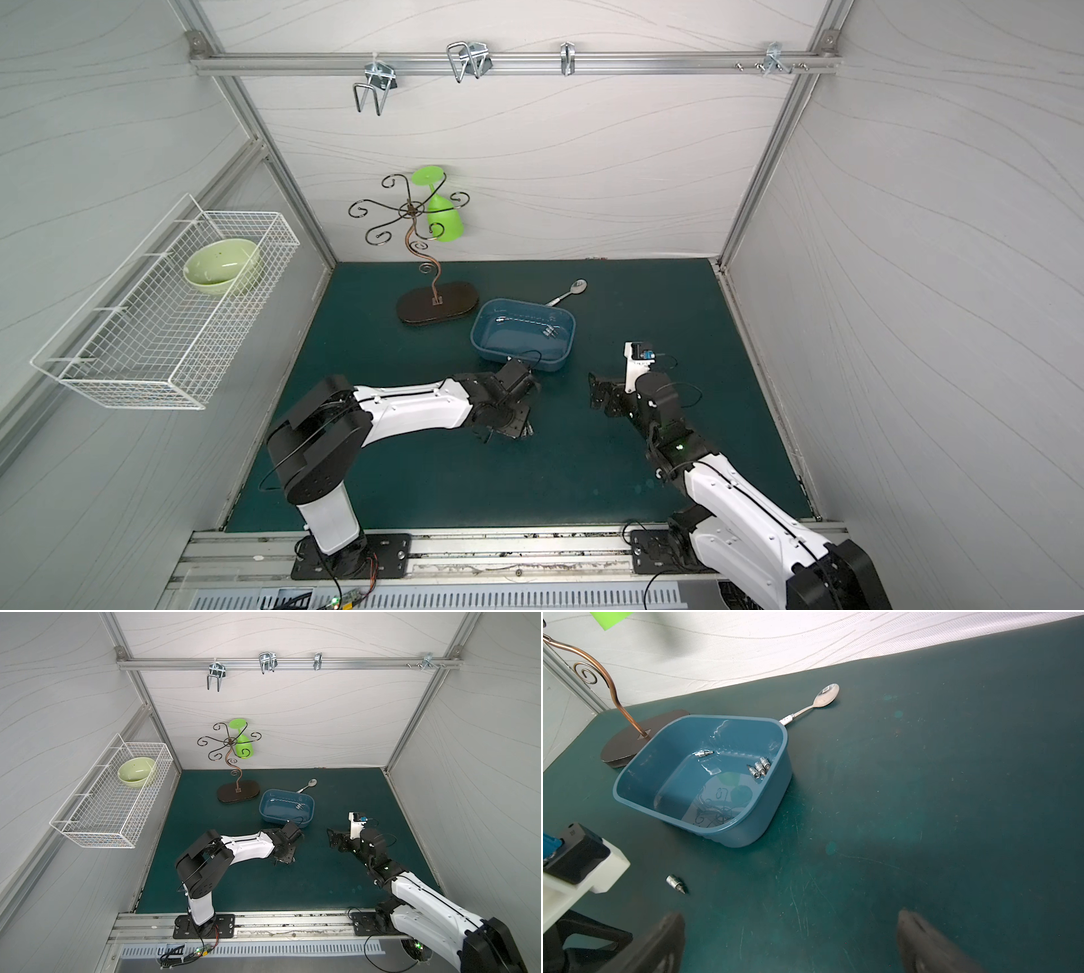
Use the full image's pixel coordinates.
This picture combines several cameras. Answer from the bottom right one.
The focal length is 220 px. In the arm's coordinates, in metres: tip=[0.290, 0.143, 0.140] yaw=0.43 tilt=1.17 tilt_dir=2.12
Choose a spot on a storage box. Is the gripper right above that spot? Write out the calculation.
Storage box: pixel (766, 812)
Spot straight below the gripper: (824, 964)
Error right in the picture: about -0.050 m
Error up in the picture: about 0.140 m
Picture right, in the arm's axes = (cos(yaw), sin(yaw)) = (cos(0.43), sin(0.43)) = (0.909, 0.417)
Picture up, in the arm's axes = (-sin(yaw), cos(yaw)) = (-0.417, 0.909)
Move = error right * picture right + error up * picture up = -0.050 * (0.909, 0.417) + 0.140 * (-0.417, 0.909) = (-0.104, 0.106) m
New position = tip + move = (0.290, 0.143) + (-0.104, 0.106) = (0.186, 0.249) m
Distance to move = sqrt((-0.104)^2 + 0.106^2) = 0.148 m
Lined up (within 0.02 m)? 0.148 >= 0.02, so no
